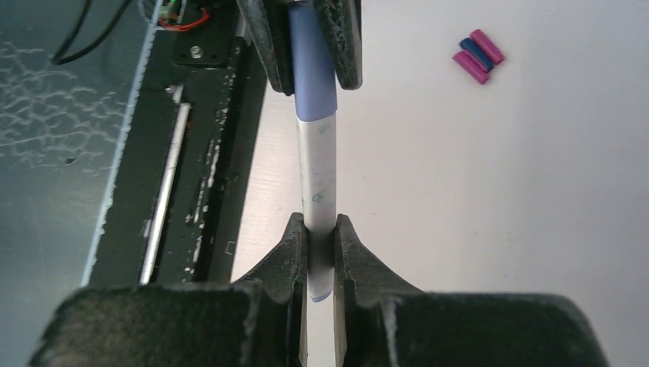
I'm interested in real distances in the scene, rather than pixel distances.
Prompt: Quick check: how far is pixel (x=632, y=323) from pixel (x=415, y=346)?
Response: 14.1in.

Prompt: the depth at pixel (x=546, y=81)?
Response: 12.7in.

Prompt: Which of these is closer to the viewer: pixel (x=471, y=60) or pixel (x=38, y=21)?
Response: Pixel (x=471, y=60).

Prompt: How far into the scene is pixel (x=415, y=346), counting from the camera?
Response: 1.2in.

